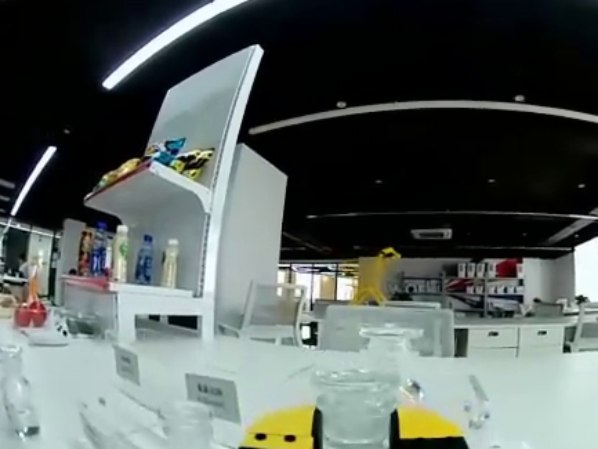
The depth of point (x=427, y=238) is 16.2 ft.
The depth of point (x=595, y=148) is 6.5 ft.
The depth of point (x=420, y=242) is 16.7 ft.
